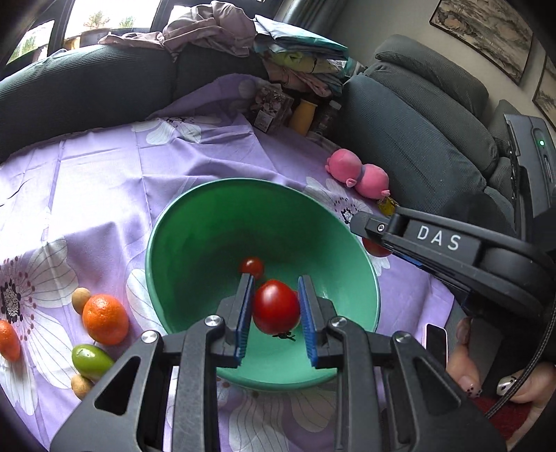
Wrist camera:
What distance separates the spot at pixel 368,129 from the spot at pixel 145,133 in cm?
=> ~63.7 centimetres
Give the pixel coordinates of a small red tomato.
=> 276,306
